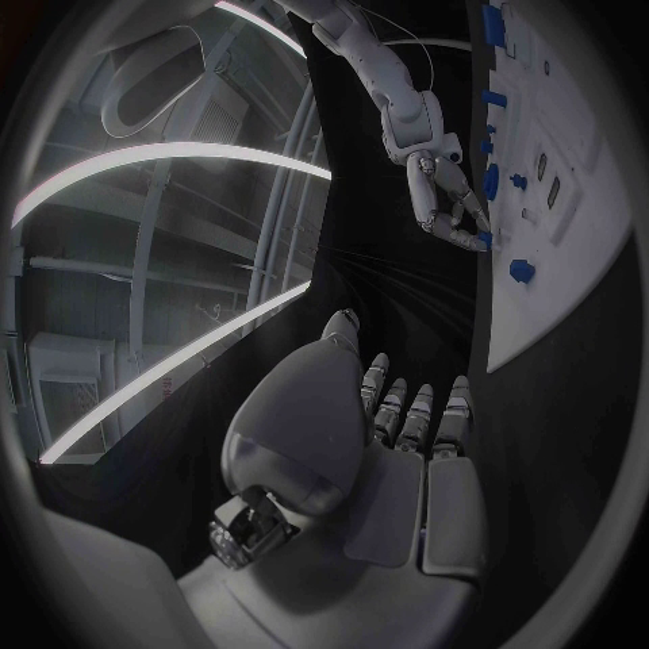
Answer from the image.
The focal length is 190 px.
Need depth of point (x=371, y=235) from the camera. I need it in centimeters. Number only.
123.5
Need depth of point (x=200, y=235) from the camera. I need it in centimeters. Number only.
158.8
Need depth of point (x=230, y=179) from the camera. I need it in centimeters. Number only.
180.8
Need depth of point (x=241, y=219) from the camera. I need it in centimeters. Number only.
208.7
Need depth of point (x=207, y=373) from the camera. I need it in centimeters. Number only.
78.7
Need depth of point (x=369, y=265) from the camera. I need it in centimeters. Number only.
118.6
